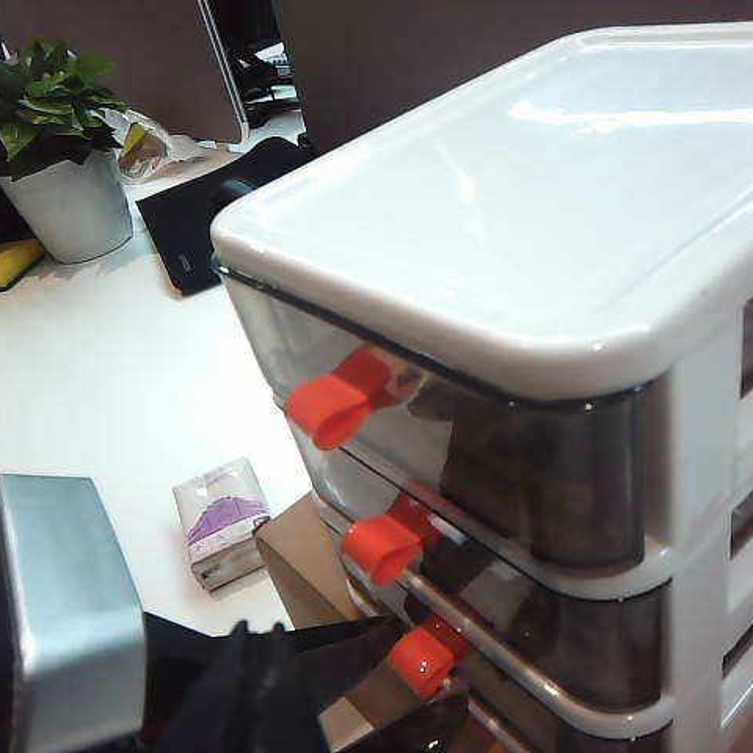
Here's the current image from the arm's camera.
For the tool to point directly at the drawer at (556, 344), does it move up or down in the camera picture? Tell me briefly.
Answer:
Go up to aim at the drawer at (556, 344).
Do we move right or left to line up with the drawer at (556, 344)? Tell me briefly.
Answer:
Should be right.
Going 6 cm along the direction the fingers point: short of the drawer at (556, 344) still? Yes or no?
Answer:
No.
